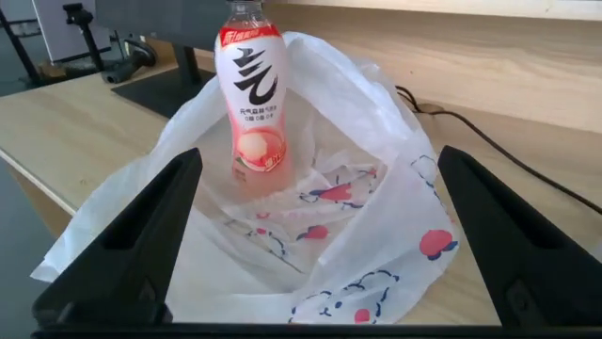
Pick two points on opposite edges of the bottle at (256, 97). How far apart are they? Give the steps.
Real size ≈ 5.4 cm
Opposite edges: (225, 99), (284, 96)
Size in the image = sqrt((284 - 225)^2 + (99 - 96)^2) = 59 px
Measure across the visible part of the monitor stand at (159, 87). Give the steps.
Real size ≈ 13.8 cm
Opposite edges: (140, 104), (194, 57)
Size in the image = sqrt((194 - 140)^2 + (104 - 57)^2) = 72 px
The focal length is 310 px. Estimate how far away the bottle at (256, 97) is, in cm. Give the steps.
Depth = focal length * real size / size in the image = 310 * 5.4 / 59 = 28.4 cm
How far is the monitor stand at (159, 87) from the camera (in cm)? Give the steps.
Depth = focal length * real size / size in the image = 310 * 13.8 / 72 = 59.4 cm
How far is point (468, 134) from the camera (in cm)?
46.6
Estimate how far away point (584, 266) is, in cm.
7.0
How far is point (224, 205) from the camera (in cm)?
33.1
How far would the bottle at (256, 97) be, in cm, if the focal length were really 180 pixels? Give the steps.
Depth = focal length * real size / size in the image = 180 * 5.4 / 59 = 16.5 cm
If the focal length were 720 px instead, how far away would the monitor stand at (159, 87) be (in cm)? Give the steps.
Depth = focal length * real size / size in the image = 720 * 13.8 / 72 = 138.0 cm
